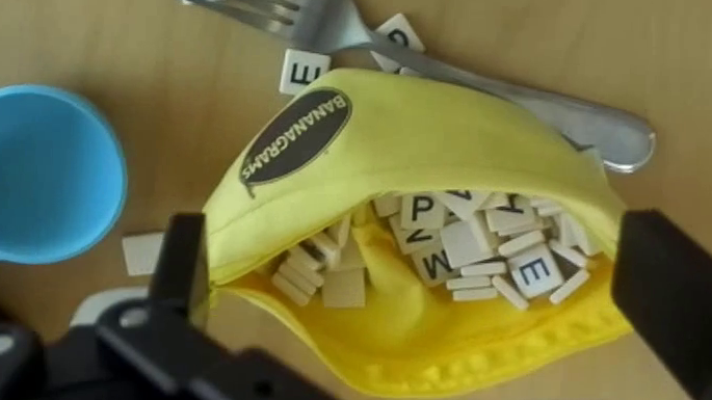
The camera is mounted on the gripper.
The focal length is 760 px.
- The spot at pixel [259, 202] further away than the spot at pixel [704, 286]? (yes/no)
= yes
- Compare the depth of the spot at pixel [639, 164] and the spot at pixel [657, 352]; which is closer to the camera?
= spot at pixel [657, 352]
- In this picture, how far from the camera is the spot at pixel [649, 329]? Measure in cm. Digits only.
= 15.7
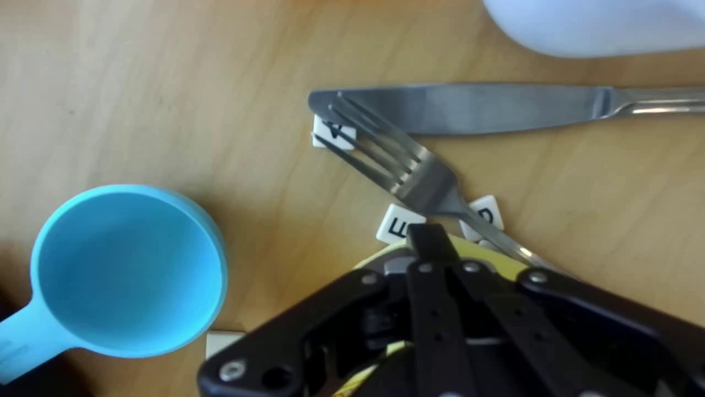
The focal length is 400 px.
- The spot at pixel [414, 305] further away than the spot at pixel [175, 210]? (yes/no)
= no
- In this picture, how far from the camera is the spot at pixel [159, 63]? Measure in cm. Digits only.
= 16.9
